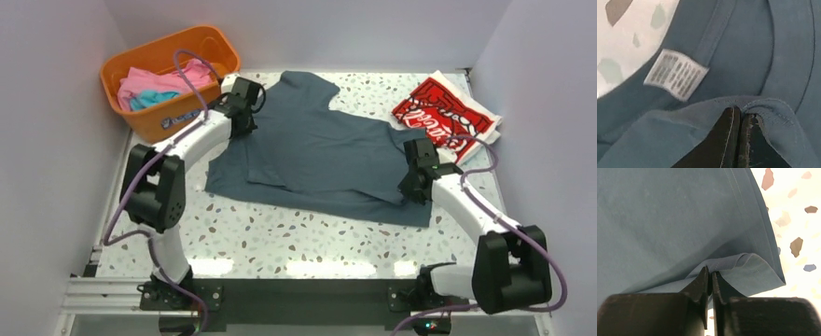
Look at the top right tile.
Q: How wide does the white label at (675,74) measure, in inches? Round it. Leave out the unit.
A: 1
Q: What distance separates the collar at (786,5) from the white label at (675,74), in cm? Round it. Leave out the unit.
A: 8
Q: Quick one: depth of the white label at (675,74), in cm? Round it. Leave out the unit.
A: 23
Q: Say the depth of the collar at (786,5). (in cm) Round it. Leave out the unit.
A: 23
